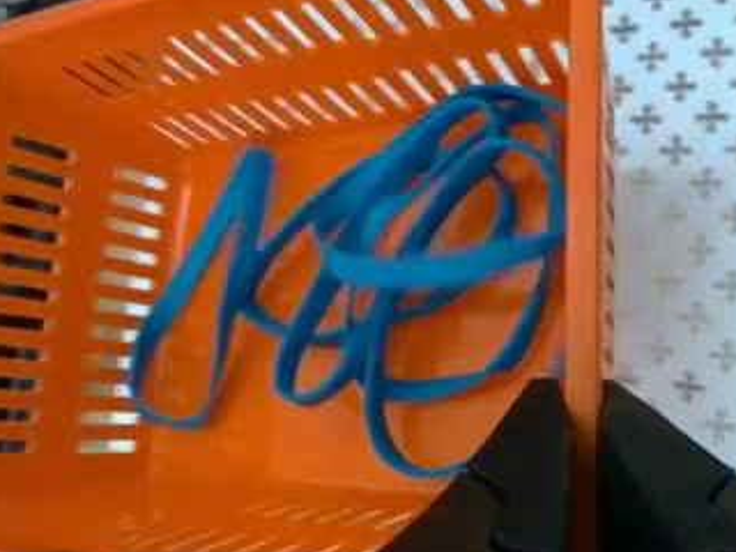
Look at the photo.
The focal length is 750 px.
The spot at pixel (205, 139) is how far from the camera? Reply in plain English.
The depth is 204mm.
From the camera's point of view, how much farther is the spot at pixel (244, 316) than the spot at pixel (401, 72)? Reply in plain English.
About 33mm.
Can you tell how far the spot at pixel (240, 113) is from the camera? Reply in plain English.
That's 190mm.
